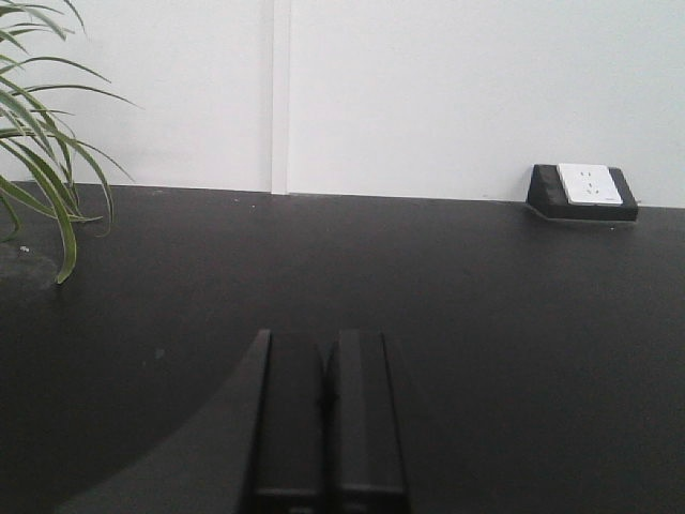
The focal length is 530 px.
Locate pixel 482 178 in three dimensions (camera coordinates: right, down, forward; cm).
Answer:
(25.6, -9.5, 90.1)

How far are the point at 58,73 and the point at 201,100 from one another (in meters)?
0.21

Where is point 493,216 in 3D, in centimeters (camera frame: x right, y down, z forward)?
(25.3, -2.7, 82.6)

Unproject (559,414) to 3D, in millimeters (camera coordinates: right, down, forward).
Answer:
(165, 131, 388)

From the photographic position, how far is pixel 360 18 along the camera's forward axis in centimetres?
80.6

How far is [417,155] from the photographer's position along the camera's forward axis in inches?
34.71

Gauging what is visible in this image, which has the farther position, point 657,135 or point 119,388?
point 657,135

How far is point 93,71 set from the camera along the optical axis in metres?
0.81

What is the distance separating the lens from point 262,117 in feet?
2.77

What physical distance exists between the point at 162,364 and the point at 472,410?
0.780ft

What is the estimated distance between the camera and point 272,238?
0.69m

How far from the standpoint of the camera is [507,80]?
848 mm

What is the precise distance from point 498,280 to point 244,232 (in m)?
0.32

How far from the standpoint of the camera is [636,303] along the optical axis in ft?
1.86

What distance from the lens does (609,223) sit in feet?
2.71

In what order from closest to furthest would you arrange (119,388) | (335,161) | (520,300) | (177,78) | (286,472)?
(286,472) → (119,388) → (520,300) → (177,78) → (335,161)

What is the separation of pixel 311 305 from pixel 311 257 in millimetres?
121

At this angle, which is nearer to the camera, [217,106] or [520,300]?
[520,300]

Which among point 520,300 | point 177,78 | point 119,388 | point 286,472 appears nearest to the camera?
point 286,472

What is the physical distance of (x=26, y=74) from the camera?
0.80m

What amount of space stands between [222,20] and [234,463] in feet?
2.68

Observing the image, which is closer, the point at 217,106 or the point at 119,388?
the point at 119,388

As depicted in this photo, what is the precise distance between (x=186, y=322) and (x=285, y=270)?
5.81 inches
